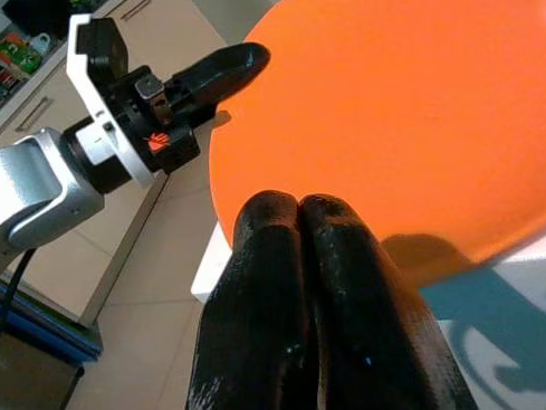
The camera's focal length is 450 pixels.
Could you check which is nearer to the camera, the spot at pixel (398, 163) or the spot at pixel (25, 194)? Answer in a sentence.
The spot at pixel (398, 163) is the nearer one.
Could you check which is nearer to the camera, the spot at pixel (327, 210) or the plate @ (443, 101)? Answer in a sentence.
The spot at pixel (327, 210) is the nearer one.
Could you check which is nearer to the camera, the spot at pixel (540, 225) or the spot at pixel (96, 206)? Answer in a sentence.
The spot at pixel (540, 225) is the nearer one.
